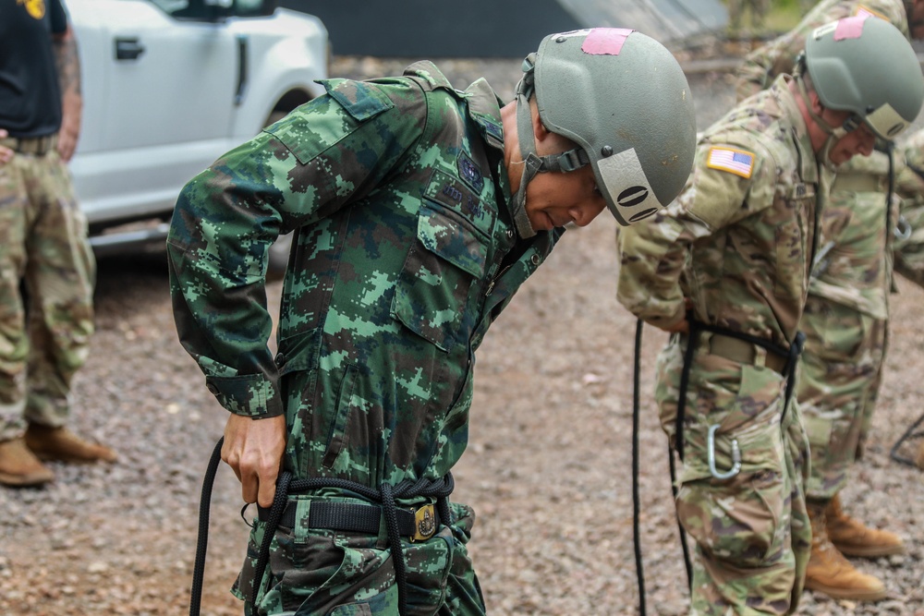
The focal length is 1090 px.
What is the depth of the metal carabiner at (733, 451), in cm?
342.4
